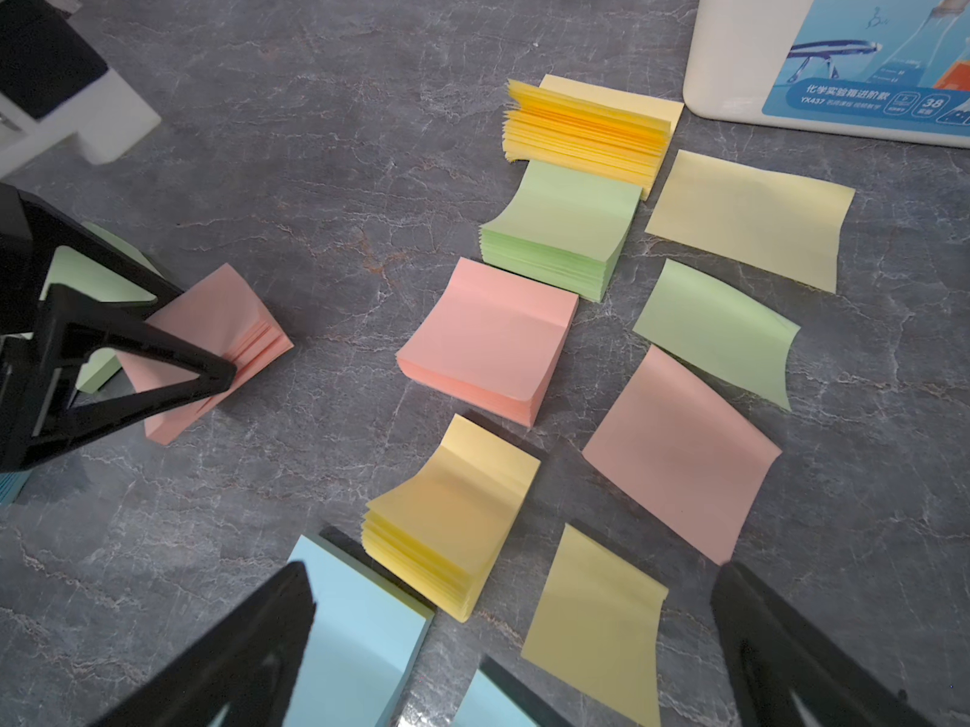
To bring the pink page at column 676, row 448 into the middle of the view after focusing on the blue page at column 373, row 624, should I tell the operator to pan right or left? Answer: right
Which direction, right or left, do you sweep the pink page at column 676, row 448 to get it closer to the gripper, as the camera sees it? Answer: left
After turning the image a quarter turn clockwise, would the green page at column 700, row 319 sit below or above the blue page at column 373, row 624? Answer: below
